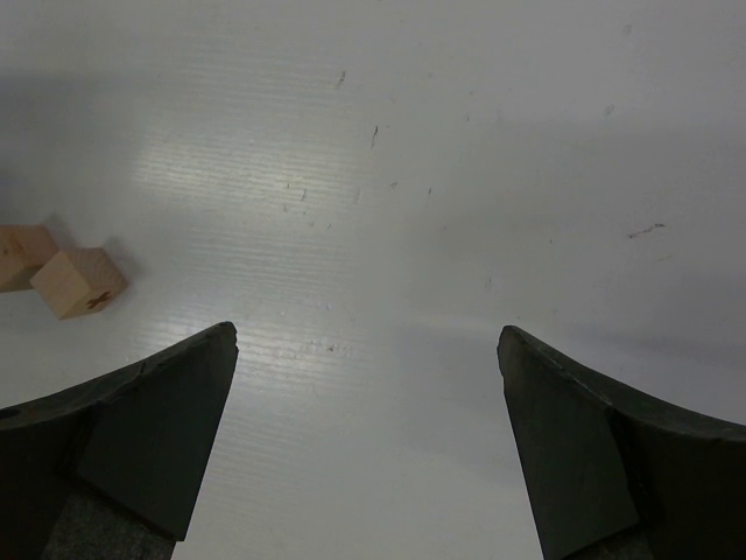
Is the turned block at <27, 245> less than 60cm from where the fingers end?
yes
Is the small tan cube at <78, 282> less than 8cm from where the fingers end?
no
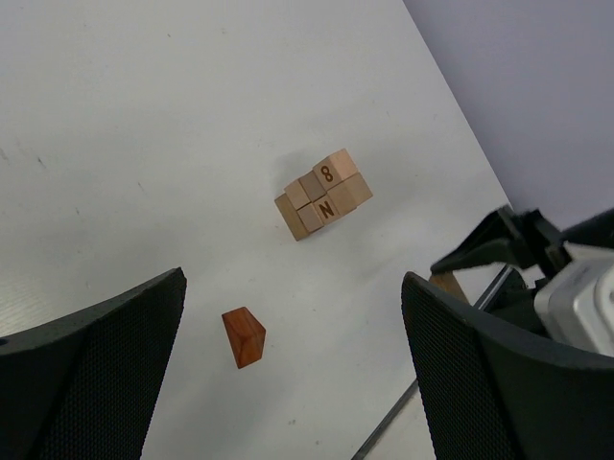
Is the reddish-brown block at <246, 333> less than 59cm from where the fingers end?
yes
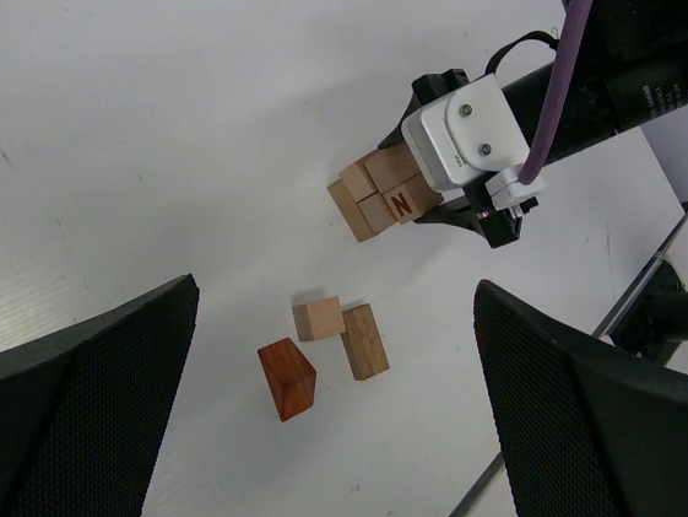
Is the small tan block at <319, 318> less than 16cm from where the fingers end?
no
